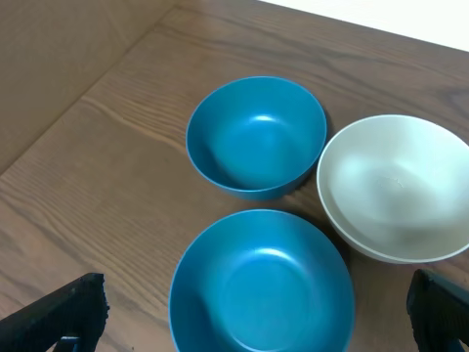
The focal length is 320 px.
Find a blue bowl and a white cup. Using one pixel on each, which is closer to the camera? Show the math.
Blue bowl: pixel (262, 298), depth: about 33.9 cm
White cup: pixel (405, 192), depth: about 38.2 cm
Compare the depths: 33.9 < 38.2
Closer to the camera: blue bowl
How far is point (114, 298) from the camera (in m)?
0.363
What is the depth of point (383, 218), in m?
0.372
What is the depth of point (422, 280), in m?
0.088
